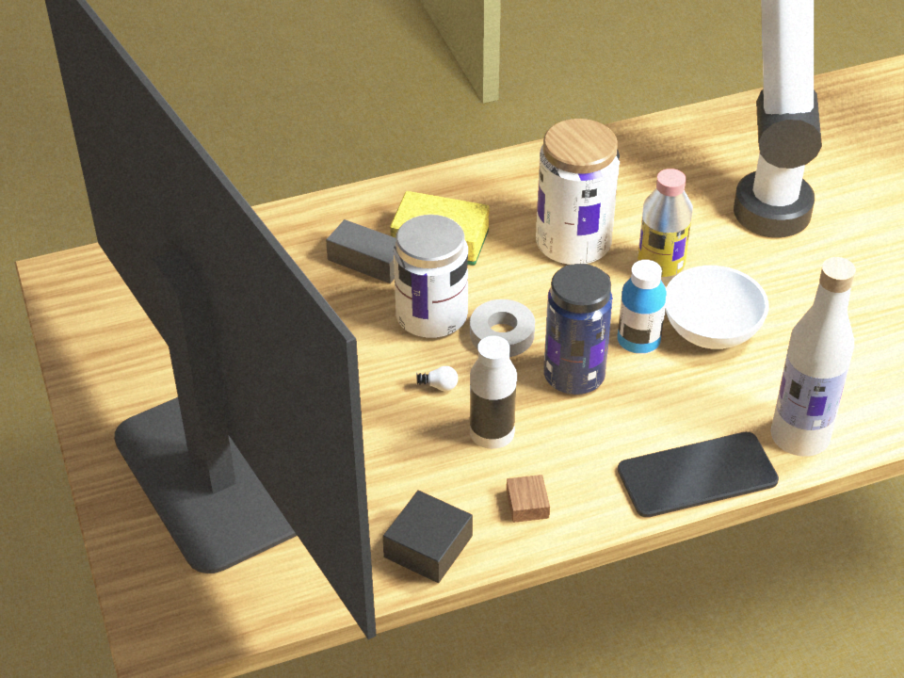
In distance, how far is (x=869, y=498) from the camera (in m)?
2.461

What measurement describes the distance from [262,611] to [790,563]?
1125 mm

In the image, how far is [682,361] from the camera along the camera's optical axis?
1.702 metres

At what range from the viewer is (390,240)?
178.9 cm

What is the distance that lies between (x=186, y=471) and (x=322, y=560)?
0.248m

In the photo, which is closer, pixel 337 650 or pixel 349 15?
pixel 337 650

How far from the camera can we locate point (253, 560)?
1522 mm

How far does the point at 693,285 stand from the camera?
5.737 ft

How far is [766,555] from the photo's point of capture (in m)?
2.387

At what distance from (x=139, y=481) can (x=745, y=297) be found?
0.672 meters

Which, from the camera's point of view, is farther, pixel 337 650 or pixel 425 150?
pixel 425 150

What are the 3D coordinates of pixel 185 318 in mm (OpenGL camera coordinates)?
(-232, 18, -1394)

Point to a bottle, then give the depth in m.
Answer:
[815,365], 1.517 m

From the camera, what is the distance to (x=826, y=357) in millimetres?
1509

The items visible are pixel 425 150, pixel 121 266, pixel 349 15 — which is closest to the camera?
pixel 121 266

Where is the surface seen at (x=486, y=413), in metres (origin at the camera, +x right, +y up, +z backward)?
(0.034, -0.074, -1.581)

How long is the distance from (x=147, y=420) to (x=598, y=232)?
532mm

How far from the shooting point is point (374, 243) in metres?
1.786
